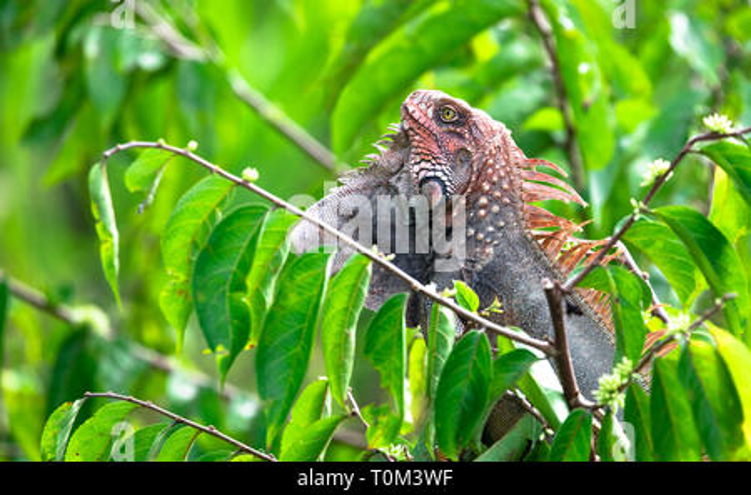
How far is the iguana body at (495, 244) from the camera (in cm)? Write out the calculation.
Edge pixels: (340, 179), (613, 362)
Physical size ≈ 22.4 cm
Apparent size = √((613 - 340)² + (362 - 179)²) = 329 px
Focal length ≈ 2360 px
Distance from the camera = focal length · physical size / apparent size = 2360 · 22.4 / 329 = 160.7 cm
